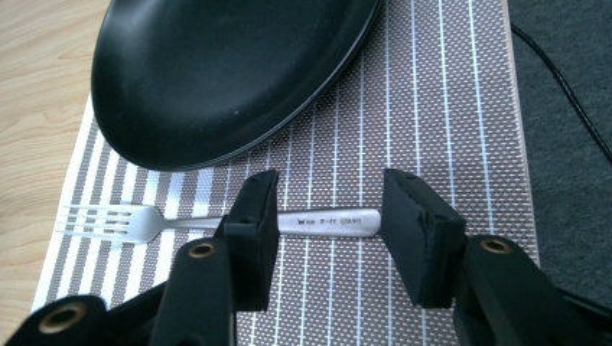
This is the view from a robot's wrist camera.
Q1. From where the camera is, is pixel <459, 267> the more distant one compared to pixel <221, 175>?
A1. no

Q2. Compare the depth of pixel <85, 46> and pixel <580, 253>; which is closer to the camera?
A2. pixel <85, 46>

Q3. Work out how far pixel <243, 287> is from the camera's viewpoint. (Unit: centimetres)
A3. 7.7 cm

Q4. Pixel <585, 36> is less than 40 cm from camera, true?
A4. no

Q5. Please compute the straight-line distance between pixel <585, 36> and pixel <85, 46>. (Unit: centimetres)
A5. 95.6 cm

Q6. i need the depth for pixel <194, 134>
(Unit: centimetres)
A6. 18.3 cm

Q7. How far does pixel <243, 287> sit from pixel <459, 267>? (Unit: centimetres)
A7. 5.1 cm

